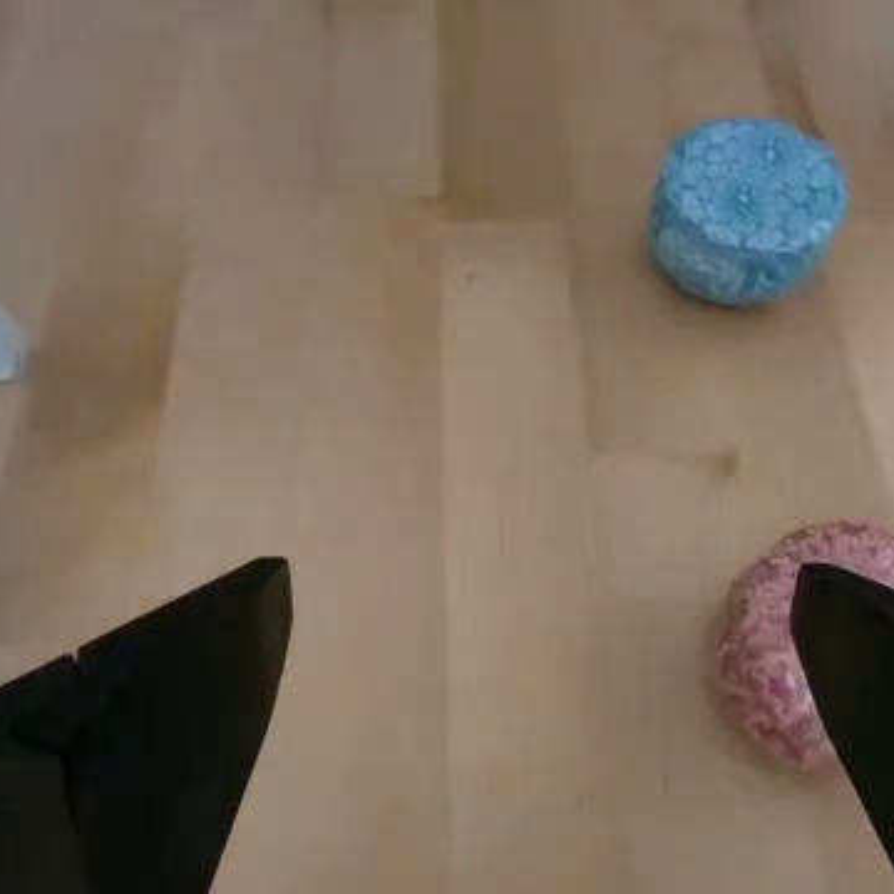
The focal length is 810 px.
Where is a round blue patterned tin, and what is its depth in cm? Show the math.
Position in the image: (751, 209)
Endpoints: (649, 212), (845, 212)
Span in the image = 845 − 649 = 196 px
Real span ≈ 6.3 cm
Depth = focal length × real span ÷ span in the image = 810 × 6.3 ÷ 196 = 26.0 cm
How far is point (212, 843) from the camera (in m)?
0.09
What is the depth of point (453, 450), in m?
0.26
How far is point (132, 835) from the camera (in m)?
0.07
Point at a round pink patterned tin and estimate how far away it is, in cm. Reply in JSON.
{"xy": [768, 651], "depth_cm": 19.5}
